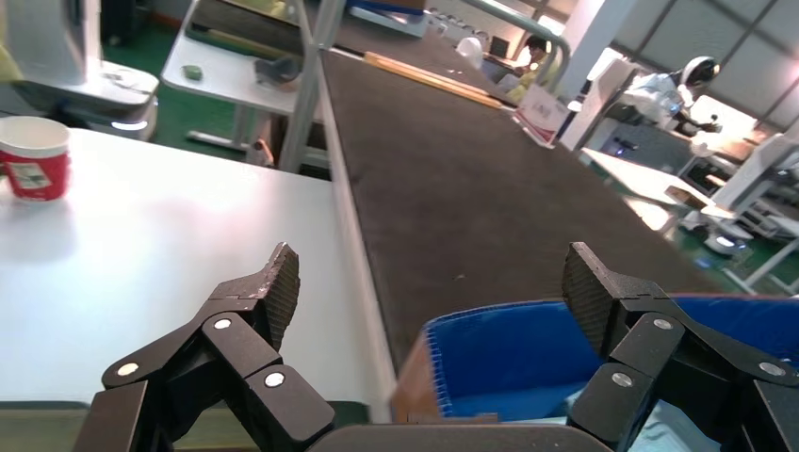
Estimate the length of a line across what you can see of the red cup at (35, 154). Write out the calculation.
Real span ≈ 11.3 cm
Endpoints: (35, 117), (35, 200)
Span in pixels = 200 - 117 = 83 px
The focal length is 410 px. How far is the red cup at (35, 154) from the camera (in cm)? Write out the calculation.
Distance from the camera = focal length · real span / span in pixels = 410 · 11.3 / 83 = 55.8 cm
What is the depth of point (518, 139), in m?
0.947
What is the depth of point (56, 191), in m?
0.574
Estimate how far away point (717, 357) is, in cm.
9.1
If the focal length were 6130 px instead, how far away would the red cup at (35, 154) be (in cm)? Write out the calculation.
Distance from the camera = focal length · real span / span in pixels = 6130 · 11.3 / 83 = 834.6 cm
